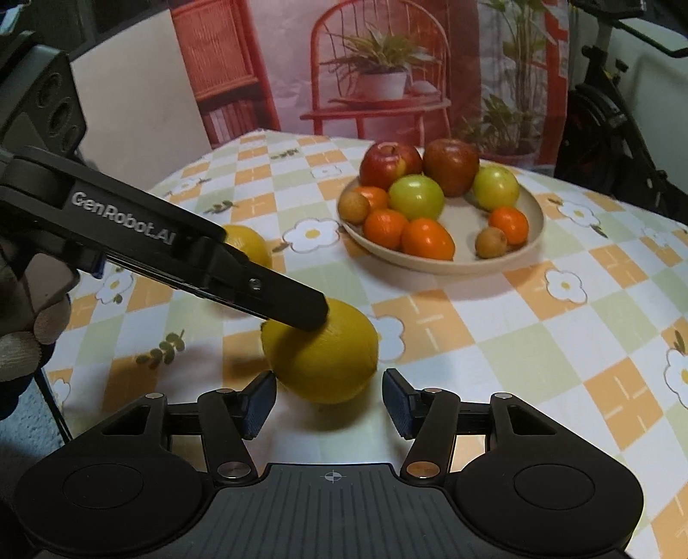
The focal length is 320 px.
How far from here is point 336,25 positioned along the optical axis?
0.620 metres

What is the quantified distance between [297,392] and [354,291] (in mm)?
118

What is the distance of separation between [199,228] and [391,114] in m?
0.939

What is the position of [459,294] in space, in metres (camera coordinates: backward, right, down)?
(-0.223, 0.096, -0.004)

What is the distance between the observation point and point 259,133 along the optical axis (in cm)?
62.6

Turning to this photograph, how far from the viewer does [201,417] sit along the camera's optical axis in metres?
0.079

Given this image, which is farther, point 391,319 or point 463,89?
point 463,89

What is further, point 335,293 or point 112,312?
point 112,312

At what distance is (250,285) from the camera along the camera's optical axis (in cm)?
12.0

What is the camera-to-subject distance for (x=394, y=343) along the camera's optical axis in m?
0.203

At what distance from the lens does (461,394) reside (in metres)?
0.169

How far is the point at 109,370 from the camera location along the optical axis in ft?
0.726

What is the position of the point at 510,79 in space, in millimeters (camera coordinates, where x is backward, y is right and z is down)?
(-734, 591, -720)

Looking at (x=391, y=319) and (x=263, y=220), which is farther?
(x=263, y=220)

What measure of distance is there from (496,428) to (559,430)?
0.018 m

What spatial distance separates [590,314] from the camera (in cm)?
18.5

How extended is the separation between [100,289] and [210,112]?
0.680m

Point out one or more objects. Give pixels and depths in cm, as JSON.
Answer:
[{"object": "lemon", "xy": [323, 357], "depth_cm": 13.0}, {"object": "tabletop", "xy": [538, 344], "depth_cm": 18.0}]
